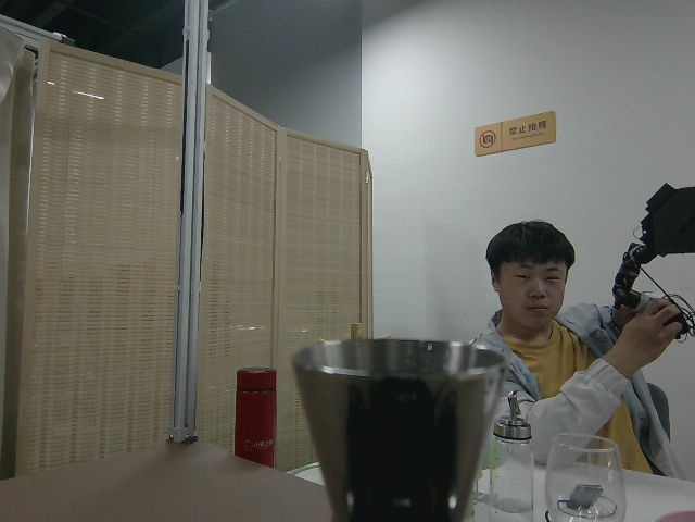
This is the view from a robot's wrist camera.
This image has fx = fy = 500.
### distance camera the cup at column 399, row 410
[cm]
About 22.8 cm

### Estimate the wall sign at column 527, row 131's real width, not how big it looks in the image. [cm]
About 14.8 cm

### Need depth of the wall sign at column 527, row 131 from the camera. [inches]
About 95.3 in

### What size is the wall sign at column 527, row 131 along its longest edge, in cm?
About 38.6 cm

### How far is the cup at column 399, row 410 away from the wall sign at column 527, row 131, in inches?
About 96.5 in

